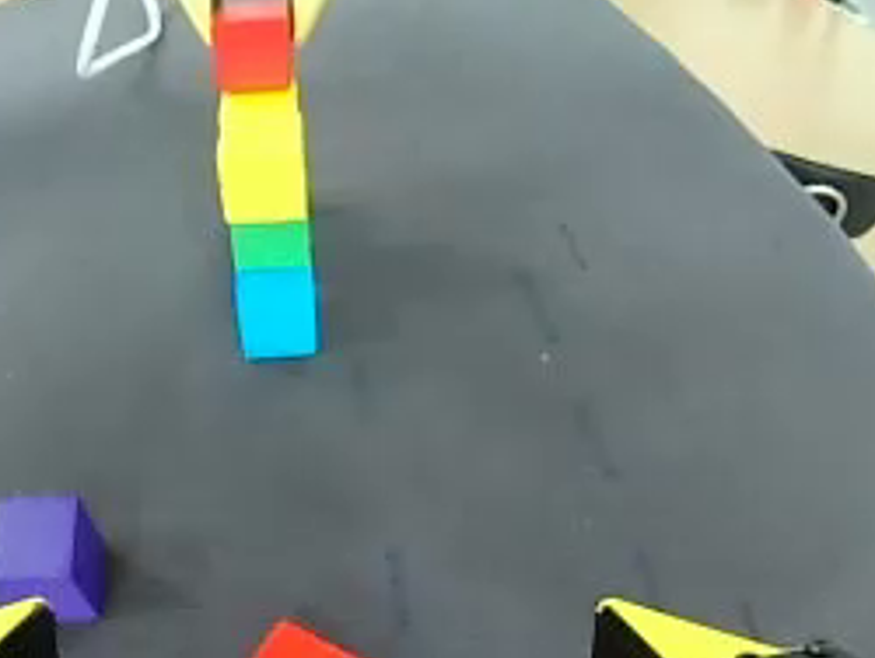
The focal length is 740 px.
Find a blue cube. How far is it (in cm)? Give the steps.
Pixel: (278, 327)
Edge pixels: (273, 271), (280, 355)
Size in pixels = sqrt((280 - 273)**2 + (355 - 271)**2) = 84 px
Actual size ~ 3.4 cm
Depth = focal length * actual size / size in pixels = 740 * 3.4 / 84 = 30.0 cm
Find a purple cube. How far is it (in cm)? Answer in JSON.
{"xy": [43, 551], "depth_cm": 20.2}
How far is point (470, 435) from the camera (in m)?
0.271
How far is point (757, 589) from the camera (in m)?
0.217
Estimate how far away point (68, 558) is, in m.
0.201
